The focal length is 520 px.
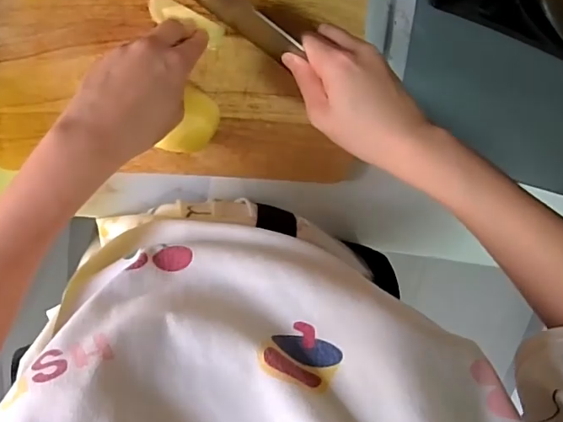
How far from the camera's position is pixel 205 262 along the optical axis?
1.061 feet

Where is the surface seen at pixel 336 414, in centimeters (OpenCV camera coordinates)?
(2.8, 9.2, 22.5)

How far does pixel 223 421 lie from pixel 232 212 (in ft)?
0.70

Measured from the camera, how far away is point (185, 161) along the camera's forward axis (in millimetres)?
475

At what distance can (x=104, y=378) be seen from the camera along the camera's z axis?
233 mm

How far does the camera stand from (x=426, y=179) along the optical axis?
35.4 centimetres

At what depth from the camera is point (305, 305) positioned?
28.2 cm

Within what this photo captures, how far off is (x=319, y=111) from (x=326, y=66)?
0.04 metres

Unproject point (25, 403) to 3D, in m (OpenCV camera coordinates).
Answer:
(-0.124, 0.094, 0.220)

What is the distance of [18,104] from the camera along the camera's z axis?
43.1 cm

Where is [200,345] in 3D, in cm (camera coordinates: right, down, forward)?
(-4.1, 6.9, 25.9)

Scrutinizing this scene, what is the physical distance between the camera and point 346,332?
0.853 ft

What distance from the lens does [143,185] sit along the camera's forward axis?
1.617 ft

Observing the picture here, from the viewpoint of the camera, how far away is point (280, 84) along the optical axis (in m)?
0.48
